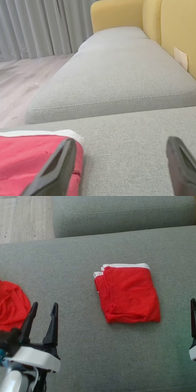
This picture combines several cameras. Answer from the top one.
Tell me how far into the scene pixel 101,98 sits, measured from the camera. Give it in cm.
65.5cm

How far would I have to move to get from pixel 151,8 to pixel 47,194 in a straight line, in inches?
76.6in

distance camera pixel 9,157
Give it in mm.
257mm

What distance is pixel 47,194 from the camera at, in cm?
7.3cm

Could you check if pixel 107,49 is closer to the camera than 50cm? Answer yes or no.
no

